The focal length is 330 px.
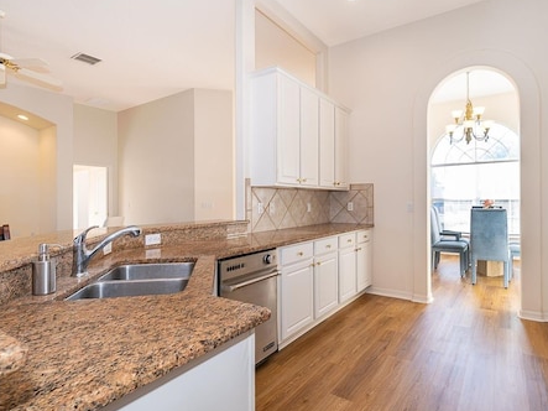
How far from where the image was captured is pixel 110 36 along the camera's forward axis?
4.13 meters

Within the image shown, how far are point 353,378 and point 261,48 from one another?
12.5ft

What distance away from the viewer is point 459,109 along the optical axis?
6.45 meters

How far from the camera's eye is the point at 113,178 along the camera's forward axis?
7579 millimetres

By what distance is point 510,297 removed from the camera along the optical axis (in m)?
3.67

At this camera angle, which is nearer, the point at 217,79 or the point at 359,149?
the point at 359,149

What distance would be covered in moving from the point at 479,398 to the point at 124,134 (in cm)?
776

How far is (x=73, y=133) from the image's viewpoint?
680cm

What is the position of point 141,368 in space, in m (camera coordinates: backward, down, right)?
(-0.65, 0.31, -0.25)

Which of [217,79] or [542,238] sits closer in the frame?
[542,238]

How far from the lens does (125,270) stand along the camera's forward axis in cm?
171

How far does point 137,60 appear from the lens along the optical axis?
487cm

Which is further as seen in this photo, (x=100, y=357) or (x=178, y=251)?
(x=178, y=251)

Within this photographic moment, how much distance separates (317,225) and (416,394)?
212 centimetres

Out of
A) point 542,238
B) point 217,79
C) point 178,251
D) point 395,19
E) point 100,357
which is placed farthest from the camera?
point 217,79

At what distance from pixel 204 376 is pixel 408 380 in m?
1.83

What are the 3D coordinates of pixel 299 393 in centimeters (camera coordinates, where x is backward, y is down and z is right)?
(-205, 114, 16)

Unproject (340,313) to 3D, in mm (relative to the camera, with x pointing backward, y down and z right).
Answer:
(-3350, 1090, 684)

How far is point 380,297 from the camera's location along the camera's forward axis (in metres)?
3.81

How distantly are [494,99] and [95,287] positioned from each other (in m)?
7.23

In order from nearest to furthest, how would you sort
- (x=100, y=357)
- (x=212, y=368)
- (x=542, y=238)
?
(x=100, y=357) → (x=212, y=368) → (x=542, y=238)

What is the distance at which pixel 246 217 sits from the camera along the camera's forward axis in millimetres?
2960

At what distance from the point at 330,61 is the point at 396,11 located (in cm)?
101
